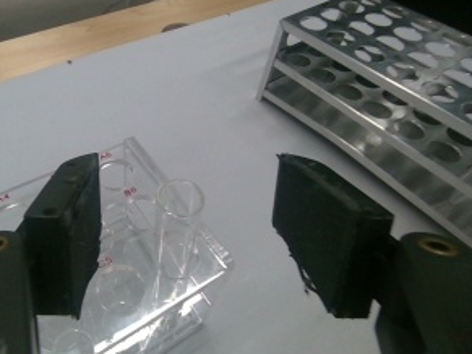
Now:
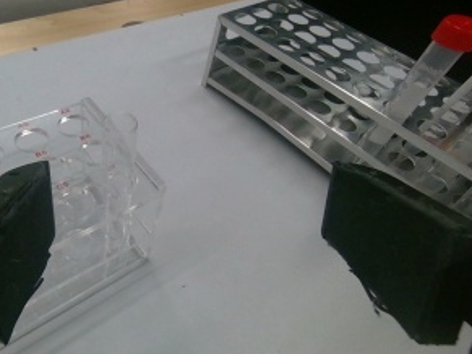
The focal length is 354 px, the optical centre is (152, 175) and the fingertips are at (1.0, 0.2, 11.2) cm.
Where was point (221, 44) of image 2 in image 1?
[281, 52]
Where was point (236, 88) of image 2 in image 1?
[293, 100]
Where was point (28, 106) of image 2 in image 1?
[63, 130]
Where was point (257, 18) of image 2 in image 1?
[328, 22]
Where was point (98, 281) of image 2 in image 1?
[147, 353]
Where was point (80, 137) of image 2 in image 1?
[124, 191]
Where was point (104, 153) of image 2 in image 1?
[154, 213]
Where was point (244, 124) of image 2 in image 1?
[307, 144]
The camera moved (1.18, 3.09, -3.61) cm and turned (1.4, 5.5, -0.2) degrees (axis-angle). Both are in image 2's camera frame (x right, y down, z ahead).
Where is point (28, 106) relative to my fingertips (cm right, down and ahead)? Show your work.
Same point in image 1: (63, 130)
Lens distortion: small
Corrected for the turn = (63, 130) rotated by (-1.4, -5.5, 0.2) degrees = (26, 137)
Shift in y = 137 − 106 = 31 px
Pixels from centre = 137 − 175 = -38 px
Depth = (focal length × move down − pixels from centre × move ahead) / shift = (354 × 3.09 − (-38) × (-3.61)) / 31 = (1093.86 − 137.18) / 31 = 956.68 / 31 = 30.9 cm
Right of the camera = (x − centre x) × depth / focal length = (28 − 152) × 30.9 / 354 = -10.8 cm
Down from the camera = (y − centre y) × depth / focal length = (106 − 175) × 30.9 / 354 = -6.0 cm
From the fingertips = (right, down, depth) − fingertips = (-10.8, -6.0, 30.9) − (1.0, 0.2, 11.2) = (-11.8, -6.2, 19.7) cm
Between the fingers? no
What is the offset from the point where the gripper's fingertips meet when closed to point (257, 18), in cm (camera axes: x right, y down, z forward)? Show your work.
Same point in image 1: (328, 22)
Lens distortion: small
Corrected for the turn = (328, 22) rotated by (-1.4, -5.5, 0.2) degrees = (286, 39)
Shift in x = 286 − 257 = 29 px
Pixels from centre = 286 − 152 = 134 px
Depth = (focal length × move right − pixels from centre × move ahead) / shift = (354 × 1.18 − 134 × (-3.61)) / 29 = (417.72 − (-483.74)) / 29 = 901.46 / 29 = 31.1 cm
Right of the camera = (x − centre x) × depth / focal length = (257 − 152) × 31.1 / 354 = 9.2 cm
Down from the camera = (y − centre y) × depth / focal length = (18 − 175) × 31.1 / 354 = -13.8 cm
From the fingertips = (right, down, depth) − fingertips = (9.2, -13.8, 31.1) − (1.0, 0.2, 11.2) = (8.2, -14.0, 19.9) cm
Between the fingers? no
